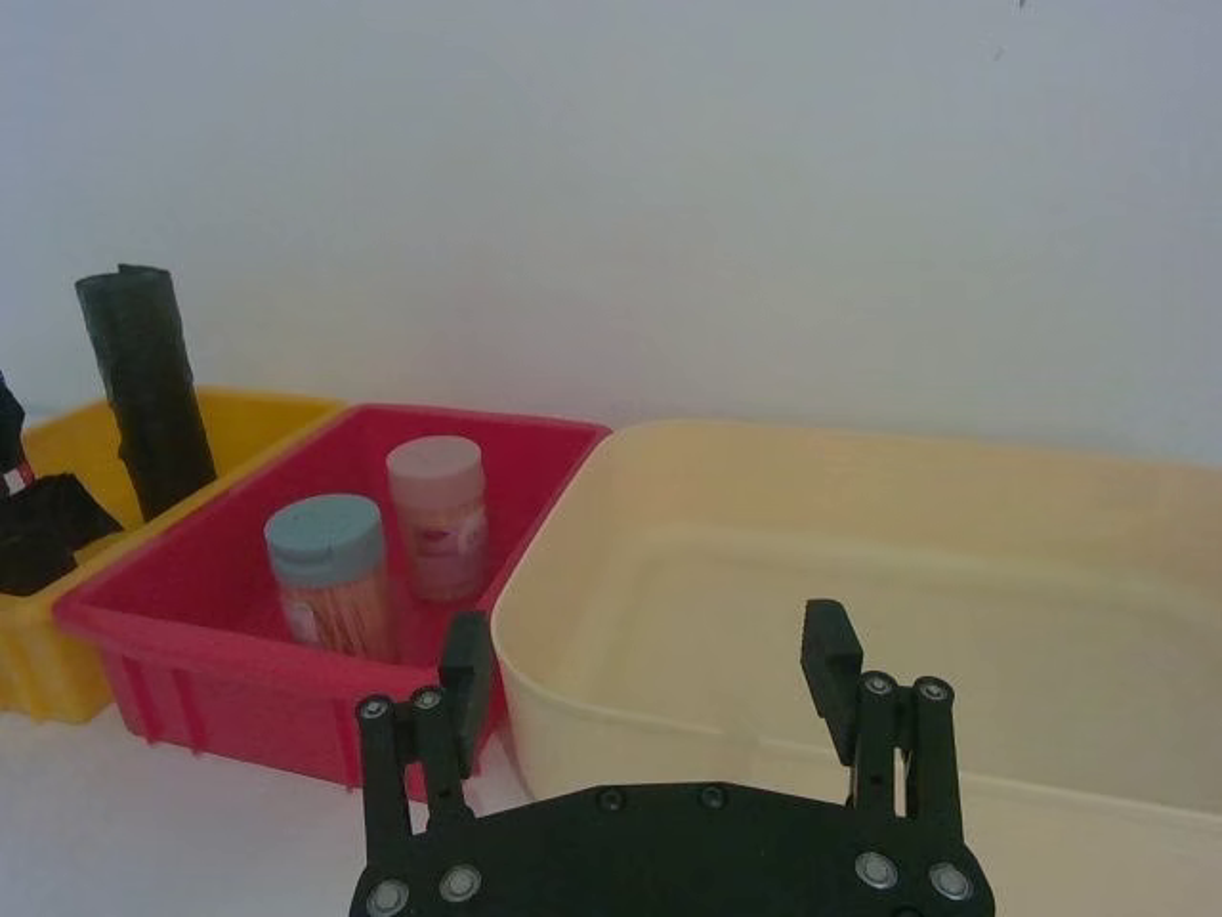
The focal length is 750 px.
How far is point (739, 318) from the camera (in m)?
0.475
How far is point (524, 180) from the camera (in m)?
0.470
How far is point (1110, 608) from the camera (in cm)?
37.7
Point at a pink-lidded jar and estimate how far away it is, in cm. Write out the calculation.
Position in the image: (434, 472)
Opposite edges: (430, 436), (455, 600)
Apparent size = sqrt((455 - 430)^2 + (600 - 436)^2) = 166 px
Real size: about 8.8 cm
Depth = focal length * real size / apparent size = 750 * 8.8 / 166 = 39.8 cm
